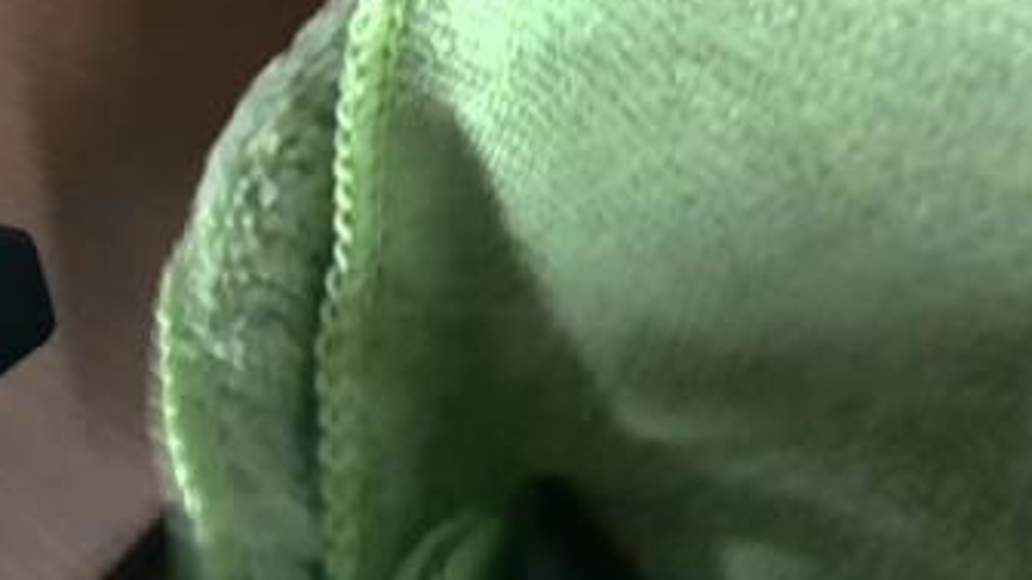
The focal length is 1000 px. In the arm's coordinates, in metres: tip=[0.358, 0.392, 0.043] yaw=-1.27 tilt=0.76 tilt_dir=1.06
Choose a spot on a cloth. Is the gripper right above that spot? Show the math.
Cloth: at (781, 197)
Going straight down, the gripper lands at: (400, 535)
Gap right in the image ≈ 0.033 m
Gap up in the image ≈ 0.034 m
Image right, in the arm's axes = (cos(yaw), sin(yaw)) = (cos(-1.27), sin(-1.27)) = (0.296, -0.955)
Image up, in the arm's axes = (-sin(yaw), cos(yaw)) = (0.955, 0.296)
Move = gap right * image right + gap up * image up = 0.033 * (0.296, -0.955) + 0.034 * (0.955, 0.296) = (0.042, -0.021) m
New position = tip + move = (0.358, 0.392) + (0.042, -0.021) = (0.400, 0.371) m
Length of the move = sqrt(0.042^2 + (-0.021)^2) = 0.047 m
Lined up (within 0.02 m)? 0.047 >= 0.02, so no
